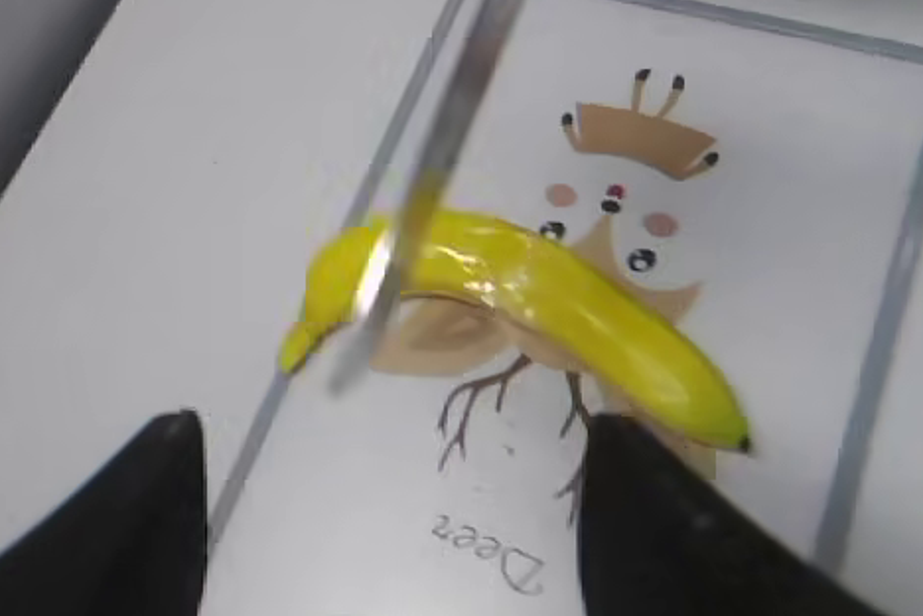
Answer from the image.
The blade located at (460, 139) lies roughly 306 mm from the fingertips.
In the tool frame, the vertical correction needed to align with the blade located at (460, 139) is 36 mm down.
